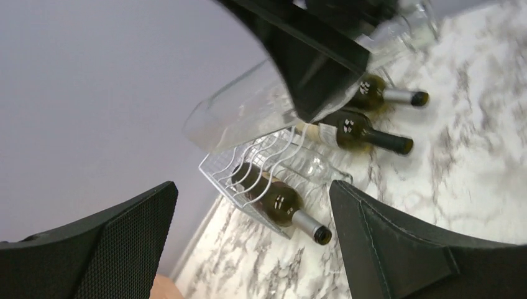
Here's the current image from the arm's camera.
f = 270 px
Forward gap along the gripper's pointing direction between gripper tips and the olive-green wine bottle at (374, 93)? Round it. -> Approx. 32 cm.
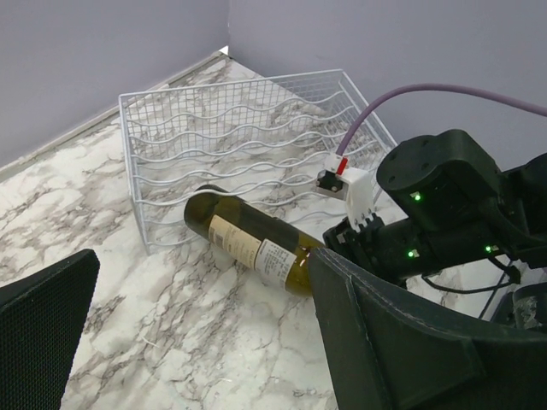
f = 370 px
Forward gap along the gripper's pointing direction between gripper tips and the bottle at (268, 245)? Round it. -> Approx. 17 cm.
